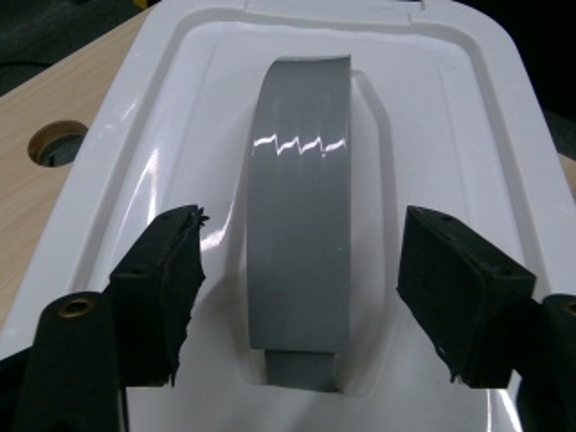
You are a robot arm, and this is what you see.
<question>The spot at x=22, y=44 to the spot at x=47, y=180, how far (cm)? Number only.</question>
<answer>140.2</answer>
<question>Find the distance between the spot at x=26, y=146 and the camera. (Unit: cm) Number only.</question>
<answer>30.2</answer>
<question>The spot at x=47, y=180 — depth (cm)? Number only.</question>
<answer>28.6</answer>
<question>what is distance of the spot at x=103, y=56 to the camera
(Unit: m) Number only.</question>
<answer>0.360</answer>
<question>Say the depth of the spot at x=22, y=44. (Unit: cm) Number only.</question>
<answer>131.8</answer>
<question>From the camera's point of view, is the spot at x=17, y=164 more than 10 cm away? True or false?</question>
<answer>True</answer>
